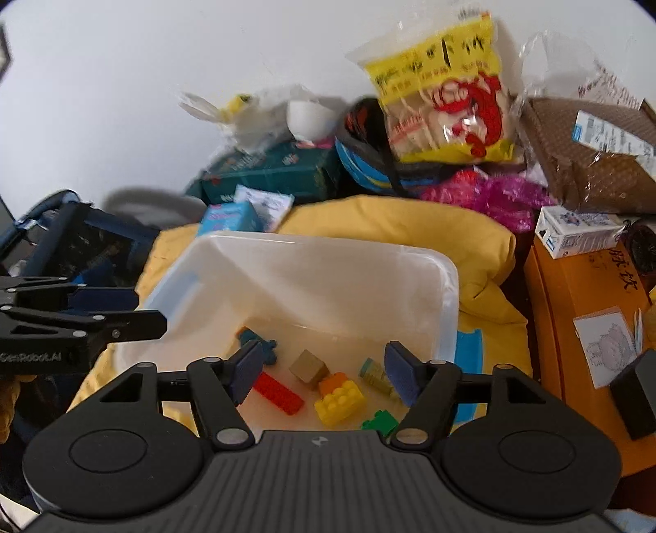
Input: From where this photo was taken, how far away is pixel (x=344, y=322)? Answer in cm. Answer in JSON.
Output: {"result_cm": 34.1}
Input: Can you tell if pixel (x=149, y=231) is more than 50 cm away from the camera? Answer in JSON.
Output: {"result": true}
Input: Identify the one closer to the camera: pixel (x=180, y=306) or pixel (x=426, y=125). Answer in JSON.
Output: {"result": "pixel (x=180, y=306)"}
Input: How far is pixel (x=557, y=338) from where the picture was taken? Answer in cm. Answer in JSON.
Output: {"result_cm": 25.0}
Input: Could you estimate how far pixel (x=203, y=73) is from the camera? Answer in cm. Answer in JSON.
Output: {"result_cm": 54.4}
Input: What's the distance from my viewpoint to pixel (x=544, y=79)? Answer in cm. Answer in JSON.
Output: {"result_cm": 29.8}
